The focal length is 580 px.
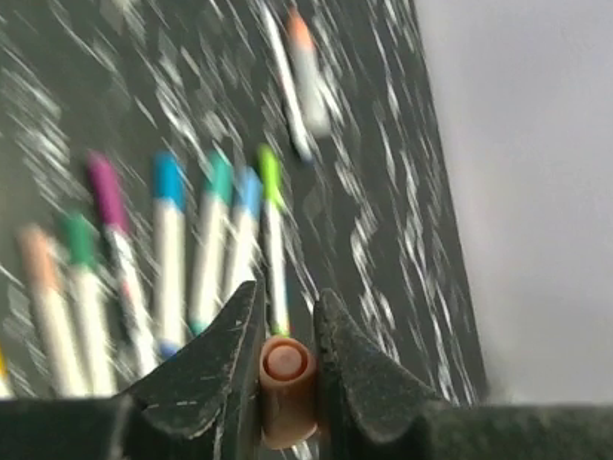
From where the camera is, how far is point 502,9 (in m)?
0.698

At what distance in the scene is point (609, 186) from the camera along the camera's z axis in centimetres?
67.7

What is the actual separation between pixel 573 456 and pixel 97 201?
32.7 cm

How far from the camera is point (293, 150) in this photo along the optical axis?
483 millimetres

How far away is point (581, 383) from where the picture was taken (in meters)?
0.746

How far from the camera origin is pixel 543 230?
2.380ft

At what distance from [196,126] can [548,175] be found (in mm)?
483

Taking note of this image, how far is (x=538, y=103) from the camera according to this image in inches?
27.51

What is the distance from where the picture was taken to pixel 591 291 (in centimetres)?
71.2

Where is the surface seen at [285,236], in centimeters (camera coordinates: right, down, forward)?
(-1.7, 0.5, 46.5)

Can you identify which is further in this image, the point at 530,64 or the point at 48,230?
the point at 530,64

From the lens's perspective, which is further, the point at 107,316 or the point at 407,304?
the point at 407,304

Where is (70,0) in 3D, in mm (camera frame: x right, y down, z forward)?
(-135, -132, 328)

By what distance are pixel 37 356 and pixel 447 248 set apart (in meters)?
0.525

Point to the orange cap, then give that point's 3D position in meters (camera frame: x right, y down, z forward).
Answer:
[287,383], at (-0.004, 0.031, 0.118)

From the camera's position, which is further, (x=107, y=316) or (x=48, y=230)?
(x=107, y=316)

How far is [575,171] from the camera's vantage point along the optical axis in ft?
2.271

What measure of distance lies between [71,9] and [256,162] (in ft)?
0.551
